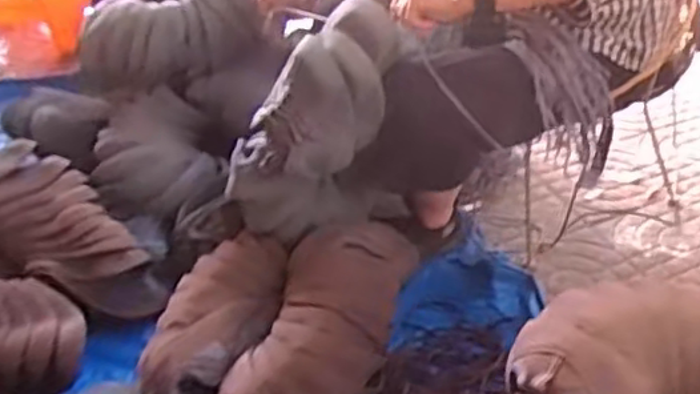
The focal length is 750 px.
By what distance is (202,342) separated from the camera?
117.9 centimetres

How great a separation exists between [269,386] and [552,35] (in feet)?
2.216

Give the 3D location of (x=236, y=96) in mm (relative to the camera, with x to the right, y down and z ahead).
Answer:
(-230, -210, 1644)

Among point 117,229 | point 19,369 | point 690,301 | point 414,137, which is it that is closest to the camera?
point 690,301

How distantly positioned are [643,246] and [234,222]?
797 mm

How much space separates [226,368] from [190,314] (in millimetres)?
127

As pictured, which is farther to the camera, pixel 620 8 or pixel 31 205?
pixel 31 205

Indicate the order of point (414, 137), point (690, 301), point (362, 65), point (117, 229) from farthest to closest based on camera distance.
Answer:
point (117, 229), point (414, 137), point (362, 65), point (690, 301)

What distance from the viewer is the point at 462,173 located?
4.003ft

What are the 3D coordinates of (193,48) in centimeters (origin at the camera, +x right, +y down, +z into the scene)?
(-31.2, -30.5, 163.0)

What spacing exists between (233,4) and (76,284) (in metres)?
0.612

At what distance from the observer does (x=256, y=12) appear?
1497 millimetres

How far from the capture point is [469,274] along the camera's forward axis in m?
1.333

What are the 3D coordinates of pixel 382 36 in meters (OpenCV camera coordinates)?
(0.050, -0.228, 1.080)

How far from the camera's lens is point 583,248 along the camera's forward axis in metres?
1.407

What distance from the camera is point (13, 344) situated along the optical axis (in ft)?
4.422

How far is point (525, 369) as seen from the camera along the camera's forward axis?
0.709 metres

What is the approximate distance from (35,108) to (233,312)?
3.140 feet

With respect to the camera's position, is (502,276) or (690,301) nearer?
(690,301)

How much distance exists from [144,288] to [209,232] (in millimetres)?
179

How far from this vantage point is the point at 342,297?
3.694 feet

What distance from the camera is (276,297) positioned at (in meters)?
1.274

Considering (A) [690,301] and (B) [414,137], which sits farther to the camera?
(B) [414,137]
